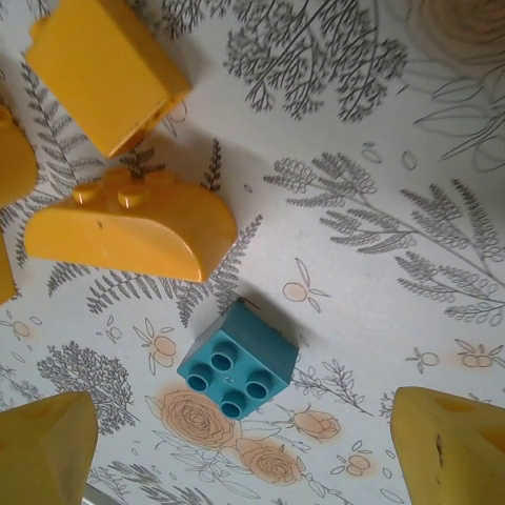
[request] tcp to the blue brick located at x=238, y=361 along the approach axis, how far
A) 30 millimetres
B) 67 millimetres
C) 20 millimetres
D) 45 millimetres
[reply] D)
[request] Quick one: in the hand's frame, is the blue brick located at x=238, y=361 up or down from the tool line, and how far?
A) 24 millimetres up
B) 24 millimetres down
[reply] B)
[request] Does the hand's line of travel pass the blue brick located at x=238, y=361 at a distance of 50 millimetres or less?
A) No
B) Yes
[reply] B)
